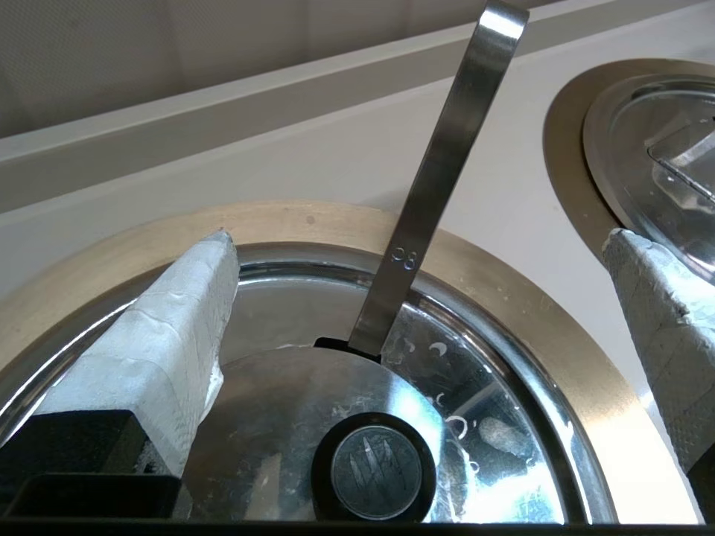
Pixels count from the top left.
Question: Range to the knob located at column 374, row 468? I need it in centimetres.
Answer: 16.6 centimetres

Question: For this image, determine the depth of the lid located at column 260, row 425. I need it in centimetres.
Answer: 19.2 centimetres

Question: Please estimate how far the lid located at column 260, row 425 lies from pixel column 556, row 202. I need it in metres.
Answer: 0.210 metres

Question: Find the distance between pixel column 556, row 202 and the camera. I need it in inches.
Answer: 11.3 inches

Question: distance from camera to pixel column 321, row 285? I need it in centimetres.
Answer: 23.1 centimetres

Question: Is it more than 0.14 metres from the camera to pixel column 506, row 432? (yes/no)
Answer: yes

